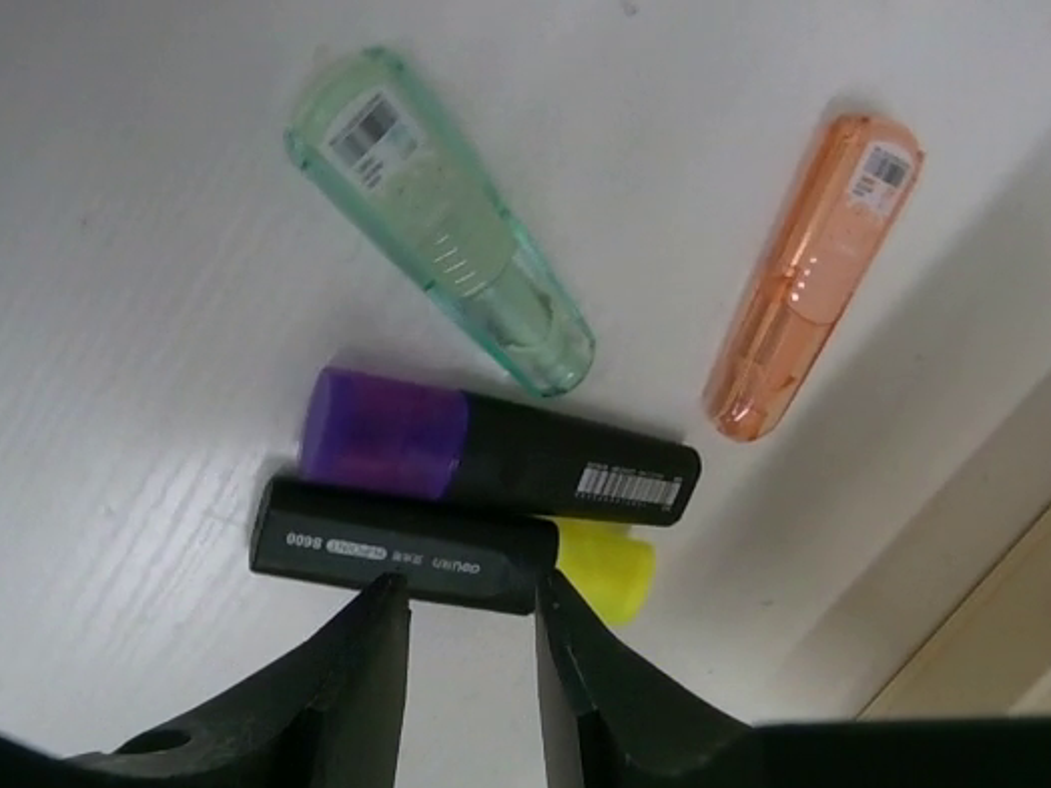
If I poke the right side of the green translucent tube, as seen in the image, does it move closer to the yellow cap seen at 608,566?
No
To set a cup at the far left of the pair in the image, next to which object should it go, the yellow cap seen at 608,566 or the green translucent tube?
The green translucent tube
